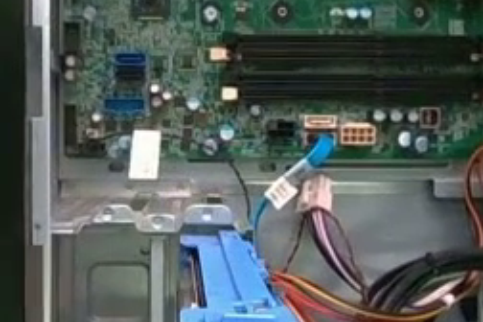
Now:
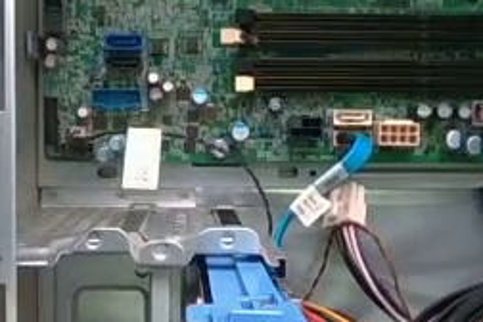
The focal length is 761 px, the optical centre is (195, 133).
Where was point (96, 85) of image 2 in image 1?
[107, 94]
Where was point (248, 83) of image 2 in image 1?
[233, 93]
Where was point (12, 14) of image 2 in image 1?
[48, 46]
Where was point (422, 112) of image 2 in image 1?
[378, 116]
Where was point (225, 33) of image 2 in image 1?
[214, 51]
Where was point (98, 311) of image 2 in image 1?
[108, 283]
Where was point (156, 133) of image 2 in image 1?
[156, 134]
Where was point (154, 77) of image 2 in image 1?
[155, 88]
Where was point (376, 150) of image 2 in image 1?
[338, 148]
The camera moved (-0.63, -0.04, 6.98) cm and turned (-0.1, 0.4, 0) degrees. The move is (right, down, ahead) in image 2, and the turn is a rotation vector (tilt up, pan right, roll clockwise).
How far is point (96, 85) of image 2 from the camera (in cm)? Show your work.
Same point in image 1: (107, 94)
Lens distortion: small
Corrected for the turn = (107, 94) rotated by (0.1, -0.4, 0) degrees = (102, 93)
Parallax in y = 93 - 85 = 8 px, too small to triangulate
Estimated depth: about 34.4 cm
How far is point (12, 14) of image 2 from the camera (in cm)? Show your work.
Same point in image 1: (48, 46)
Lens distortion: small
Corrected for the turn = (48, 46) rotated by (0.1, -0.4, 0) degrees = (42, 45)
Parallax in y = 45 - 14 = 31 px
Pixels from centre = 45 - 133 = -88 px
Depth = (focal length * move down - pixels from centre * move ahead) / parallax = (761 * (-0.04) - (-88) * 6.98) / 31 = (-30.44 - (-614.24)) / 31 = 583.8 / 31 = 18.8 cm
